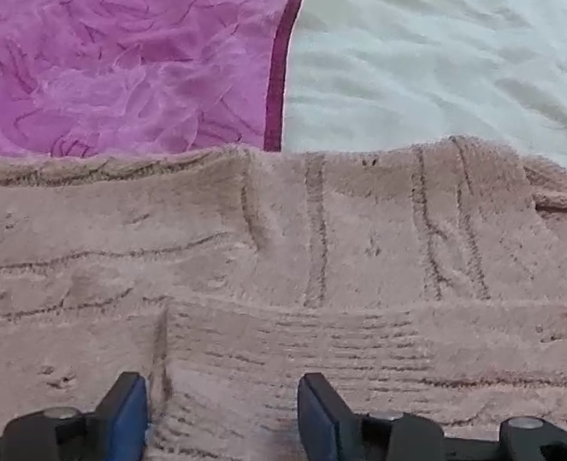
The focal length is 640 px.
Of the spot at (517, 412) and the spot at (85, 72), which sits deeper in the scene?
spot at (85, 72)

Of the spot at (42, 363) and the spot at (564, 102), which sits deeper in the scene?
spot at (564, 102)

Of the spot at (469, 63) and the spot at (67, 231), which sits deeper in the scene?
spot at (469, 63)

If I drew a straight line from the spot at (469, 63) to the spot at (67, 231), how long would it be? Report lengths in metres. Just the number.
0.274

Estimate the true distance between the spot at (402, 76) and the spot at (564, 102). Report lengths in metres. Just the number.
0.106

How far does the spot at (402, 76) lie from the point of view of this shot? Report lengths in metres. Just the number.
0.358

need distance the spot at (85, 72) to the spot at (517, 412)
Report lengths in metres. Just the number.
0.265

